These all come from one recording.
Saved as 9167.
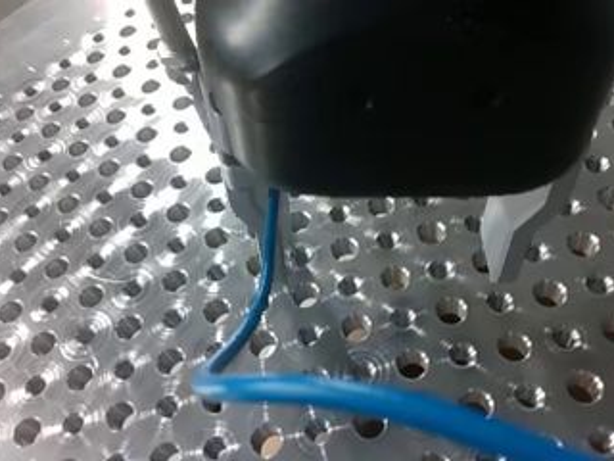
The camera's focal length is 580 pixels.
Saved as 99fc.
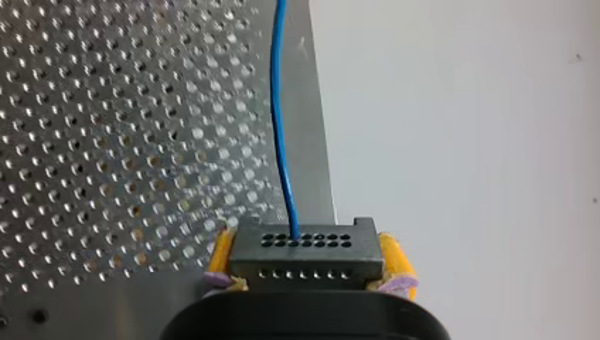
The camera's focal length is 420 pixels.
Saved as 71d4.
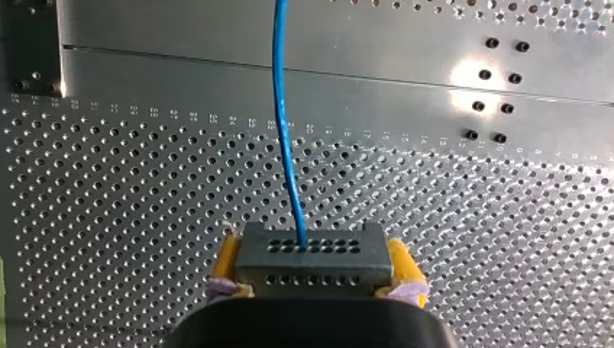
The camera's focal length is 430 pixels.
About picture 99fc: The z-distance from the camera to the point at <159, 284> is 36.2 cm.
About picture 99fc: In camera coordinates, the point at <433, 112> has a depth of 40.8 cm.
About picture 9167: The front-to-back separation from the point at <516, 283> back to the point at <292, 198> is 3.5 cm.
